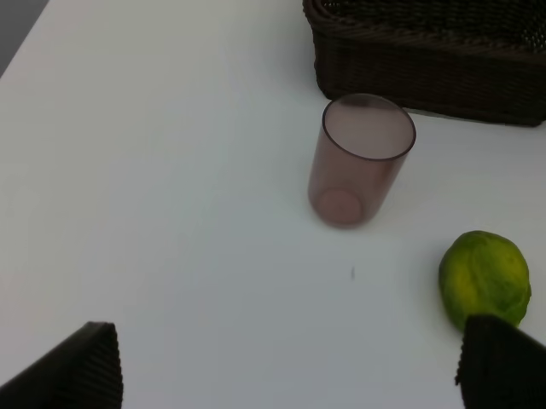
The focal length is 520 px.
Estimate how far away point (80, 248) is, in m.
0.398
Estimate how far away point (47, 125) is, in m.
0.466
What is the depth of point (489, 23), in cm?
58.5
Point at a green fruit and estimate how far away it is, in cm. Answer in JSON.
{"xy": [484, 270], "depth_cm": 36.2}
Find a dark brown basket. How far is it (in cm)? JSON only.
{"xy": [465, 59], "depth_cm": 45.8}
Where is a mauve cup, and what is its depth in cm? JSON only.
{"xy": [367, 138], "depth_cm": 40.5}
